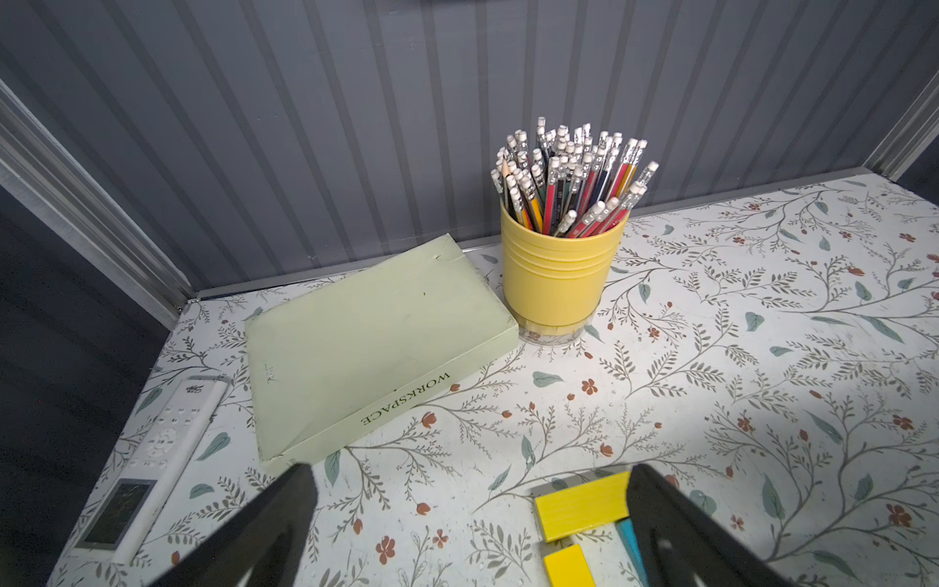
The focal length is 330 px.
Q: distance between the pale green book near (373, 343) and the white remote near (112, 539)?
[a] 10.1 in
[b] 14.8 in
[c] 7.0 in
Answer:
a
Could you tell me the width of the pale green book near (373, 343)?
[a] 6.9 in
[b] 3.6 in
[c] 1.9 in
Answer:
a
